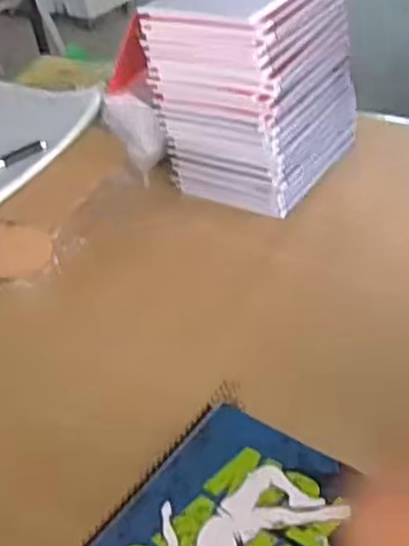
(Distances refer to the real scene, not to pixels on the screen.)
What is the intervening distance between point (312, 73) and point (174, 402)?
42.9 cm

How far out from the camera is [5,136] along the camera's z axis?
101.5 cm

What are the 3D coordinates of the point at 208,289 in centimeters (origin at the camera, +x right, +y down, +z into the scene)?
(0.5, 1.9, 87.7)

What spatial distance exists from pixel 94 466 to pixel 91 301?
0.649 ft

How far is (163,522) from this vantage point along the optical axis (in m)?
0.481

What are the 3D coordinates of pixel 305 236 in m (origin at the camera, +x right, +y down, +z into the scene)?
(0.125, -0.045, 0.907)

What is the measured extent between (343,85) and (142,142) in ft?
0.938

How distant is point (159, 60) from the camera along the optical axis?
0.907 m

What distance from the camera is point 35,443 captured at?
71.8 centimetres

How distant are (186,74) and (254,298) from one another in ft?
0.915

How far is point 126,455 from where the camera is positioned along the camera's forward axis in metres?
0.745

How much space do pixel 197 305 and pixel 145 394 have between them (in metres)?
0.134

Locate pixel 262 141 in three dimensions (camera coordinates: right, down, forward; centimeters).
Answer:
(6.9, -15.5, 88.1)

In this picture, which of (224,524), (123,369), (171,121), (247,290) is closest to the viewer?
(224,524)

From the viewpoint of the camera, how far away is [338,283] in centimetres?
85.8

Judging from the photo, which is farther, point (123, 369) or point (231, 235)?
point (231, 235)

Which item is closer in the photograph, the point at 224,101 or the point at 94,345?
the point at 94,345

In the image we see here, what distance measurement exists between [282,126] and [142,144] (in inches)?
9.65

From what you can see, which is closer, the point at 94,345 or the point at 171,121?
the point at 94,345

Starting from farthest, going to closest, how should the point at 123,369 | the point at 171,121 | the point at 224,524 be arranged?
the point at 171,121
the point at 123,369
the point at 224,524

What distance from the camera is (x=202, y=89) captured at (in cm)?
90.1

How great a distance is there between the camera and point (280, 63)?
835 mm

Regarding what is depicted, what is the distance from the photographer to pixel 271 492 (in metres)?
0.487
